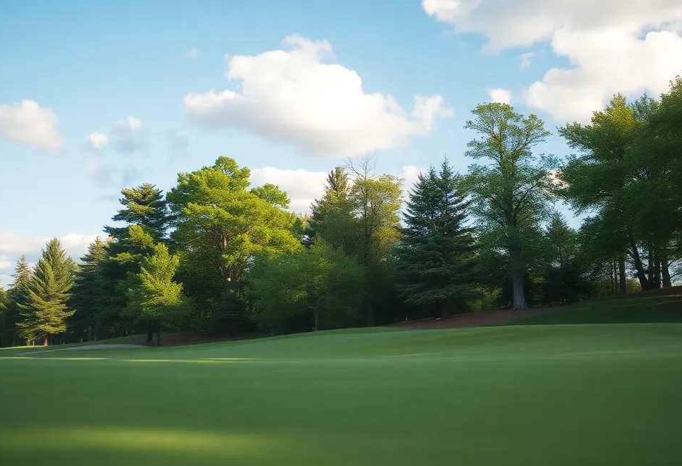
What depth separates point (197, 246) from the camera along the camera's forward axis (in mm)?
41698

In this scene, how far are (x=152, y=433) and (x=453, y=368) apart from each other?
5.10 metres

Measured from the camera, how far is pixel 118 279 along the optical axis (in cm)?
4437

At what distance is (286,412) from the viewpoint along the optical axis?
12.1 feet

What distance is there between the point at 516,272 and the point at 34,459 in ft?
108

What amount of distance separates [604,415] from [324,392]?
2393 millimetres

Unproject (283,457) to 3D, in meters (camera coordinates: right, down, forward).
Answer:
(-0.27, 1.08, 2.45)

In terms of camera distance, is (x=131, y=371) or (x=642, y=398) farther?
(x=131, y=371)

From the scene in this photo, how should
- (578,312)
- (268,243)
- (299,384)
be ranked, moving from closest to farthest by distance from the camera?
(299,384)
(578,312)
(268,243)

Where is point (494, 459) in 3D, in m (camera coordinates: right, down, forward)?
(0.71, 1.04, 2.35)

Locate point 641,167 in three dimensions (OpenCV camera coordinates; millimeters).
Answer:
(16667, -3630, 28609)

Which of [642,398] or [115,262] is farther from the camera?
[115,262]

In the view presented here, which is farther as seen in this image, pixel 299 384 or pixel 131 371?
pixel 131 371

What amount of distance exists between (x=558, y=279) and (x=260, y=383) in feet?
122

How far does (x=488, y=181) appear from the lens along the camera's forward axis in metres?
32.9

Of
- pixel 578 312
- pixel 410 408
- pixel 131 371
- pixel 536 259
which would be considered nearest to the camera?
pixel 410 408

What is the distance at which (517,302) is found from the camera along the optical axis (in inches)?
1273

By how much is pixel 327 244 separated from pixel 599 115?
2108 cm

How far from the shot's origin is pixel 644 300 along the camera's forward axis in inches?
1075

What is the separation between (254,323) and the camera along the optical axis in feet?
126

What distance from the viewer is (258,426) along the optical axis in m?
3.22

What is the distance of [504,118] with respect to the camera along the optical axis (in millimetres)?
34531

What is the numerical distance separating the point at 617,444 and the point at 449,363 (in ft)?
19.6
